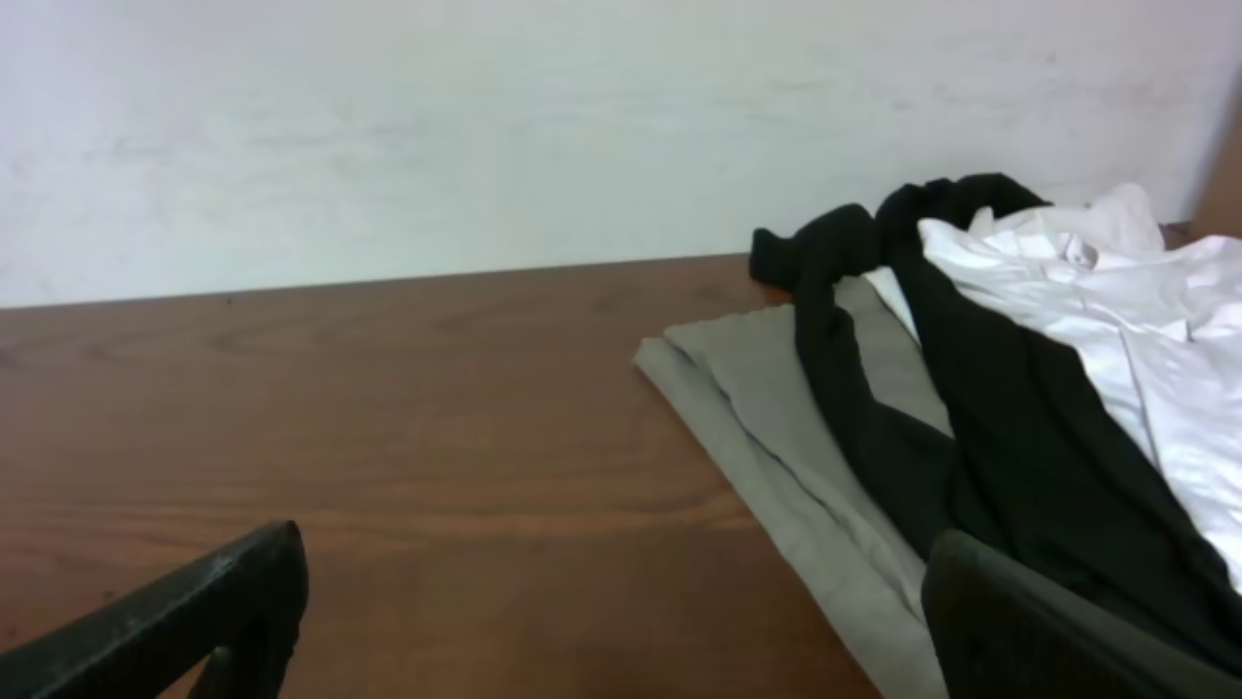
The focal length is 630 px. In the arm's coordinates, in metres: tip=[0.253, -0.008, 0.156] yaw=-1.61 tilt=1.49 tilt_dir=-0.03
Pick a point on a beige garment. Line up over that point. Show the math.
Beige garment: at (777, 428)
Where the gripper would land: below the image
Error right in the image ≈ 0.075 m
Error up in the image ≈ 0.227 m
Image right, in the arm's axes = (cos(yaw), sin(yaw)) = (cos(-1.61), sin(-1.61)) = (-0.039, -0.999)
Image up, in the arm's axes = (-sin(yaw), cos(yaw)) = (0.999, -0.039)
Move = error right * image right + error up * image up = 0.075 * (-0.039, -0.999) + 0.227 * (0.999, -0.039) = (0.224, -0.084) m
New position = tip + move = (0.253, -0.008) + (0.224, -0.084) = (0.477, -0.092) m
Length of the move = sqrt(0.224^2 + (-0.084)^2) = 0.239 m
Lined up to begin with (within 0.02 m)? 0.239 >= 0.02, so no
